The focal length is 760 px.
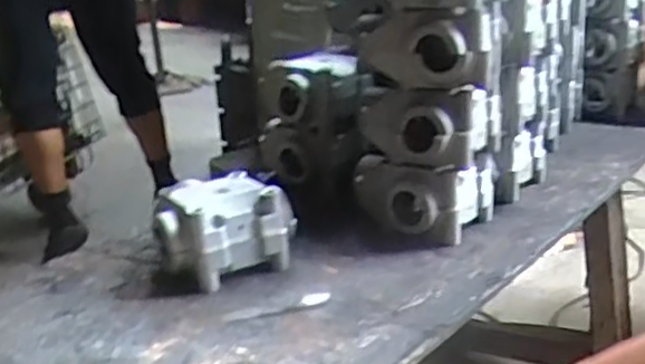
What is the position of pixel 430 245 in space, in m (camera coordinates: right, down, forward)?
(0.123, 0.072, 0.865)

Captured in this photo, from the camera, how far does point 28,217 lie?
2.084m

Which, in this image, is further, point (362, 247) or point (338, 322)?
point (362, 247)

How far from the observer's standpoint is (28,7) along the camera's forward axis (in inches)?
67.31

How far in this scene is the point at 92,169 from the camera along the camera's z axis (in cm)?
227.3

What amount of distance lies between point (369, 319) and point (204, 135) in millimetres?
2221

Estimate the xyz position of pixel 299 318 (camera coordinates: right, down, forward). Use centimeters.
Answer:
(-2.1, 12.7, 70.7)

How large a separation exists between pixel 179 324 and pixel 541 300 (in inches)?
47.35

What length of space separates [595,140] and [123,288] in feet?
2.627

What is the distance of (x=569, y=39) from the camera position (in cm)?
120.1

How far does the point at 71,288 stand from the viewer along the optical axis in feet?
2.581

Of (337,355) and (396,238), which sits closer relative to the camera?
(337,355)

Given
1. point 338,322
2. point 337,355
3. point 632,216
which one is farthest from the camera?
point 632,216

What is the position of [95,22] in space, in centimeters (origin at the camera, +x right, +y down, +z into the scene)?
(-50.0, -35.0, 173.8)

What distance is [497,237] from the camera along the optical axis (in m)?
0.875

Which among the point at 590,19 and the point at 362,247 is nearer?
the point at 362,247

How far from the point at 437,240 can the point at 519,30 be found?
0.274 m

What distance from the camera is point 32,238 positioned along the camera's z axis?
207.8 centimetres

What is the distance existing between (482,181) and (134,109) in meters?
1.242

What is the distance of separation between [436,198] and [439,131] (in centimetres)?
7.8

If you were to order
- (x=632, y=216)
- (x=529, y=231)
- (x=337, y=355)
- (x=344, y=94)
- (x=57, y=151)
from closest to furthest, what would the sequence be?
(x=337, y=355)
(x=529, y=231)
(x=344, y=94)
(x=57, y=151)
(x=632, y=216)

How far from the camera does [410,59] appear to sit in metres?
0.790

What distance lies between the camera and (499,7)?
2.759ft
